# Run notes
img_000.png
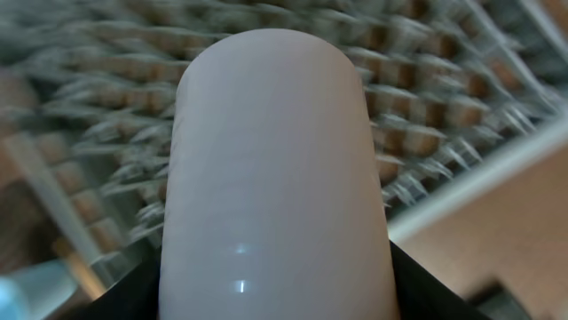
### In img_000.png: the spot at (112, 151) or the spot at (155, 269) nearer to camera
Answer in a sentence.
In the depth comparison of the spot at (112, 151) and the spot at (155, 269), the closer one is the spot at (155, 269).

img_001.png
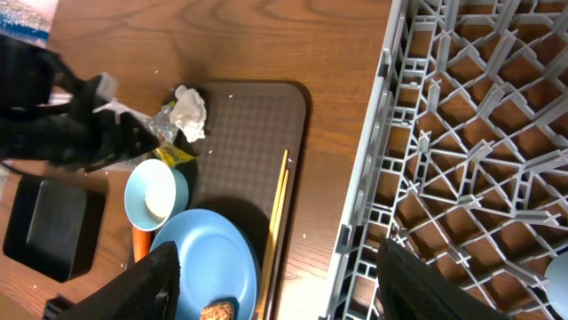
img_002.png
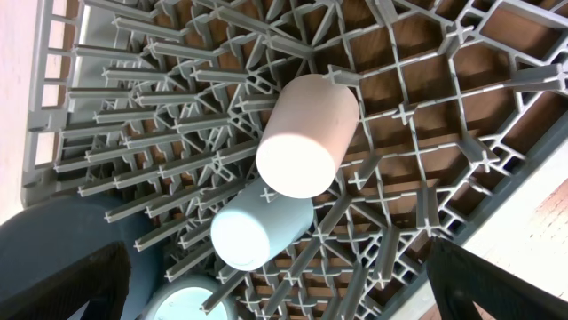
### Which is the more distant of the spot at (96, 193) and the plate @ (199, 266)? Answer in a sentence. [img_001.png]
Given the spot at (96, 193) and the plate @ (199, 266), the farther one from the lens is the spot at (96, 193).

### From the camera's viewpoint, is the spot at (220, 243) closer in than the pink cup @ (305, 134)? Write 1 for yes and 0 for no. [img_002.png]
0

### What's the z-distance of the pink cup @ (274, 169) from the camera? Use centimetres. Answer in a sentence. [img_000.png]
The distance from the camera to the pink cup @ (274, 169) is 6.7 cm.

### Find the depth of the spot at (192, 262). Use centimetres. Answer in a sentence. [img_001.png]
The picture puts the spot at (192, 262) at a depth of 47.4 cm.

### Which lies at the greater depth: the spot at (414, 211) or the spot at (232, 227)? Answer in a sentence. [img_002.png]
Looking at the spot at (414, 211) and the spot at (232, 227), the one further back is the spot at (414, 211).

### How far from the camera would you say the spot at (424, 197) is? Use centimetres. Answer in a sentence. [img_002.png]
In camera coordinates, the spot at (424, 197) has a depth of 23.5 cm.

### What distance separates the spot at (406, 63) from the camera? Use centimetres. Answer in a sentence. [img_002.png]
Looking through the camera, the spot at (406, 63) is about 24.7 cm away.

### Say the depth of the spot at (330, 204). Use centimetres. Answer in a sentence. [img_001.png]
The spot at (330, 204) lies at roughly 40.2 cm from the camera.

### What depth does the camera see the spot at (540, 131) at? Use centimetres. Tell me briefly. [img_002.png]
The spot at (540, 131) sits 21.9 cm from the camera.

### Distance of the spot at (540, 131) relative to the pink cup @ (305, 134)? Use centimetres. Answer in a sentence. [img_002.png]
The actual distance between the pink cup @ (305, 134) and the spot at (540, 131) is close to 18.6 cm.

